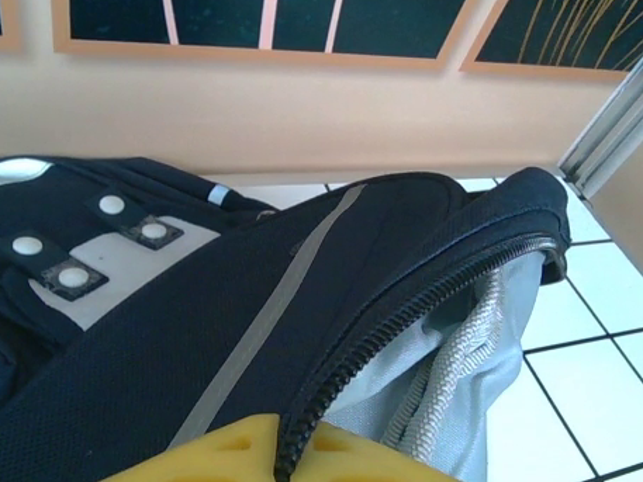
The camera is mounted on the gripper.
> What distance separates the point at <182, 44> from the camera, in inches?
I'd estimate 15.9 in.
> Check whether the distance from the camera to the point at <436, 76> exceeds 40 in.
Nope
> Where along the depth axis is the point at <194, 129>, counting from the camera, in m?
Approximately 0.467 m.
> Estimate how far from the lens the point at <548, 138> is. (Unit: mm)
Maybe 658 mm.
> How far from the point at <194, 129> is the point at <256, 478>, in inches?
My estimate is 16.9 in.
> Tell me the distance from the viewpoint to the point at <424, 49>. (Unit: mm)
The depth is 492 mm.
